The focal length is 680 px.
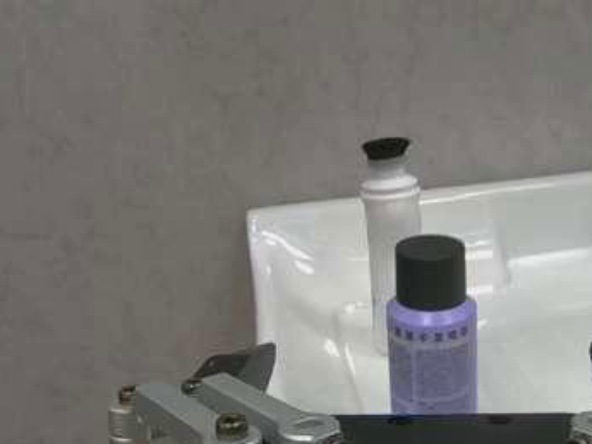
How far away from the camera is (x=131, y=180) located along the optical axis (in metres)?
0.58

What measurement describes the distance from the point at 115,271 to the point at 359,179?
22.2 cm

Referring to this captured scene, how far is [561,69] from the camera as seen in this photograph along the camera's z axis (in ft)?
1.92

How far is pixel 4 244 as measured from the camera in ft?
1.93

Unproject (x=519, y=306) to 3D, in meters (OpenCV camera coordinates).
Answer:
(0.178, 0.068, 0.526)

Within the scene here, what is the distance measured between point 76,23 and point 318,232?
0.25 metres

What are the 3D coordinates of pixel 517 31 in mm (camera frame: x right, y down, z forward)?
(194, -168, 570)

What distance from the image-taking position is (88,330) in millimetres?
617

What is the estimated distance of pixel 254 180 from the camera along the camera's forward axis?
59.0cm

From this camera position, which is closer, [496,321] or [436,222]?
[496,321]

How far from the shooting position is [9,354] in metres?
0.62

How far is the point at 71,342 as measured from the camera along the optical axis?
0.62 meters

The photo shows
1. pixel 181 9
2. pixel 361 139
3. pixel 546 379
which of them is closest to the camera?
pixel 546 379

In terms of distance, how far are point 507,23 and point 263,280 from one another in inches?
11.97

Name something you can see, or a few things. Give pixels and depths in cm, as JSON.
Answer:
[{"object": "purple bottle", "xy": [431, 314], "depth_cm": 31.4}, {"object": "white bottle", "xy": [392, 218], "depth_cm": 43.8}]

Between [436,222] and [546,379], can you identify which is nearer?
[546,379]

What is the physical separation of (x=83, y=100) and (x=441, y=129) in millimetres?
296

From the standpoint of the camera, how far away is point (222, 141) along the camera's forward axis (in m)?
0.58
